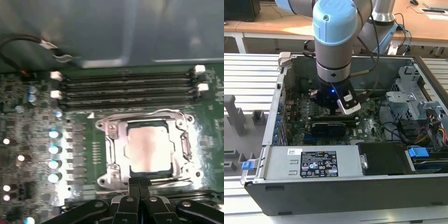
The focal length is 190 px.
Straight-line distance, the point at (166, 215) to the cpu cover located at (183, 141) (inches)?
Estimated: 4.1 inches.
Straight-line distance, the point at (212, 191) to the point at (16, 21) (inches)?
Estimated: 8.7 inches.
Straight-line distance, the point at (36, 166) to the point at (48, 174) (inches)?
Estimated: 0.5 inches.
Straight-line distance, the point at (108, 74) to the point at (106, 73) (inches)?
Estimated: 0.1 inches.
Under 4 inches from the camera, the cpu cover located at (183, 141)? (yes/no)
No.
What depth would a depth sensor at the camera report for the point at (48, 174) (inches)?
7.3 inches from the camera.
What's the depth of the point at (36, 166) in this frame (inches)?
The depth is 7.4 inches.
